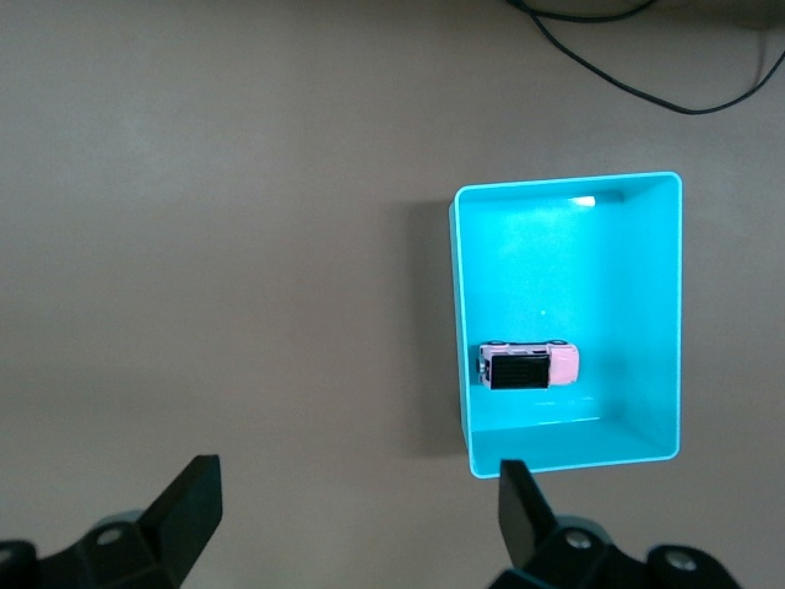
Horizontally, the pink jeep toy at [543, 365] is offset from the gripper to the right.
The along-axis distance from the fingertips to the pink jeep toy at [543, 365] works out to 39.5 cm.
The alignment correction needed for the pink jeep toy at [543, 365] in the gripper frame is 19.2 cm right and 6.9 cm down.
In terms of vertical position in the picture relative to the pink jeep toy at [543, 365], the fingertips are further down.
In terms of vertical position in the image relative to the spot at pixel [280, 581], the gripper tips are further up.
